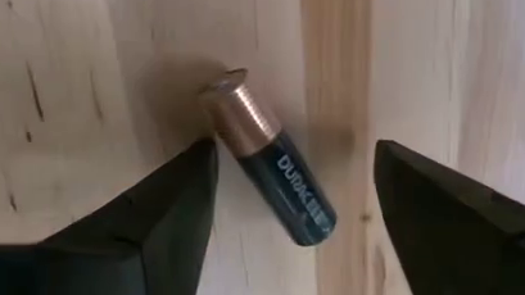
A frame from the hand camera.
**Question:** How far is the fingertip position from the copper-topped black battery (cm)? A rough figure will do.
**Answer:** 2 cm.

